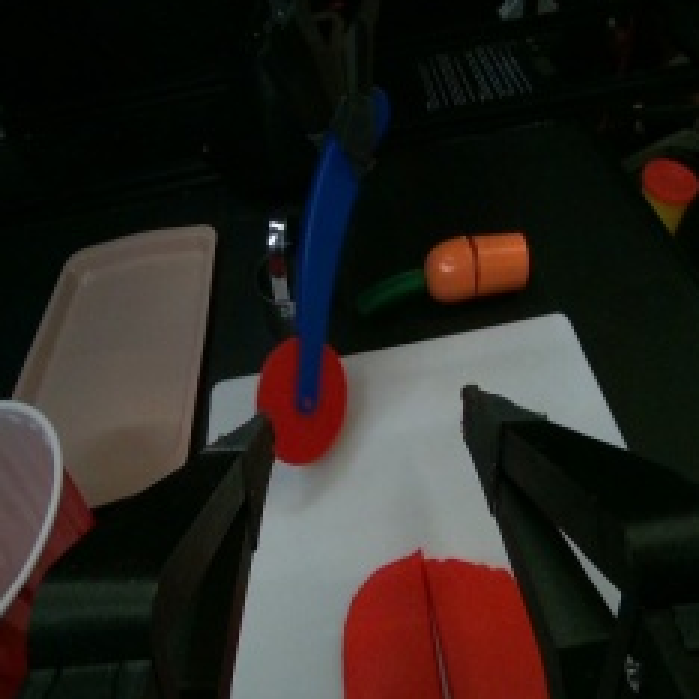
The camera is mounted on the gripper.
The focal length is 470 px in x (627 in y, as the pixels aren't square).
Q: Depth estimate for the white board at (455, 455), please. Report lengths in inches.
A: around 11.7 in
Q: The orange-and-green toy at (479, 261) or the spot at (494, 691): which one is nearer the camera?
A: the spot at (494, 691)
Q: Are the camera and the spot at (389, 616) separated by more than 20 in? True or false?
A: false
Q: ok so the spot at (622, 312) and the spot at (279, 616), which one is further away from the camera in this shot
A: the spot at (622, 312)
